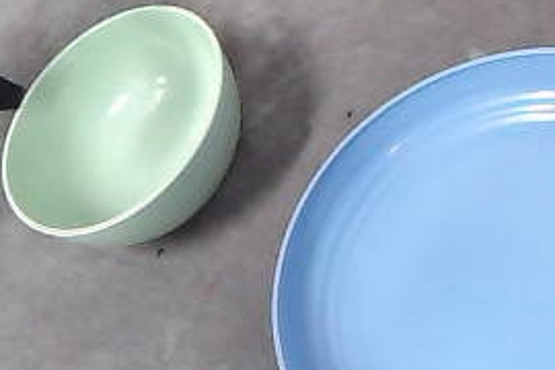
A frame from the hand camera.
**Would you mind estimating how wide the green bowl is? [mm] Digits only.**
134

**Tell me the distance between the camera and the green bowl. [mm] Digits only.**
537

**Distance of the blue plate from the lens? [mm] Digits only.**
371

